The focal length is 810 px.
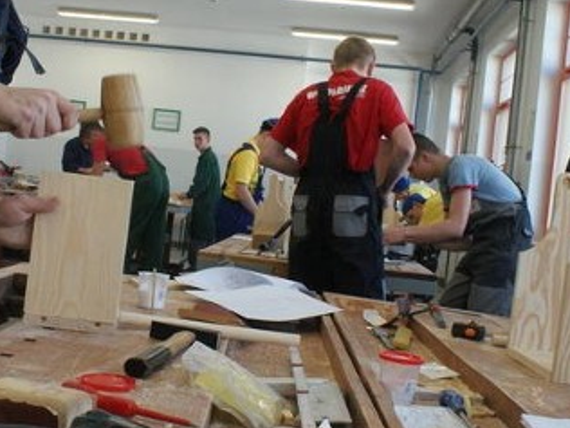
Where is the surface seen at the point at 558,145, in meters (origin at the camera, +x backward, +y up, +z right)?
(-7.49, 0.61, 2.40)

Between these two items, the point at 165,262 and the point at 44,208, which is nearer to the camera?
the point at 44,208

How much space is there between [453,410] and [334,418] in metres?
0.26

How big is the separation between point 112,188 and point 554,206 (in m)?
0.94

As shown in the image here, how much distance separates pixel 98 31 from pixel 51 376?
12.3 m

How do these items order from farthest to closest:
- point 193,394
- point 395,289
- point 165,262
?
point 165,262 > point 395,289 > point 193,394

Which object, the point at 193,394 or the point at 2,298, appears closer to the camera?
the point at 193,394

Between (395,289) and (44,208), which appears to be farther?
(395,289)

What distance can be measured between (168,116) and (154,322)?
11.4 m

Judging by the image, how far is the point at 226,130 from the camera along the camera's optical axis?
1264 cm

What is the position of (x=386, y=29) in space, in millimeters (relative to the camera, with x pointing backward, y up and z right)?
(-11243, 2523, 1375)

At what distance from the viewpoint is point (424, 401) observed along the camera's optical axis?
146 centimetres

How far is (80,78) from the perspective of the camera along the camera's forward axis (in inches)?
500

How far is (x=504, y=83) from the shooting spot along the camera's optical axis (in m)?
10.0

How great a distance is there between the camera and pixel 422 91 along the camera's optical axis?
12.8 m

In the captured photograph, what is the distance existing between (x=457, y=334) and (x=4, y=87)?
3.91 feet

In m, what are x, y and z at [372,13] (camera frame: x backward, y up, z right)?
(-10.37, 2.54, 1.09)

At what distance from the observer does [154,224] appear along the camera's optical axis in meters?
7.04

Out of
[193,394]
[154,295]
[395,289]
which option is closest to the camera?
[193,394]

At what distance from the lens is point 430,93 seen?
12.8m

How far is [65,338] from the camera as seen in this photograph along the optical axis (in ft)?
4.57

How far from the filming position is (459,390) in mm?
1531

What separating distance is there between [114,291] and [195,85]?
37.4ft
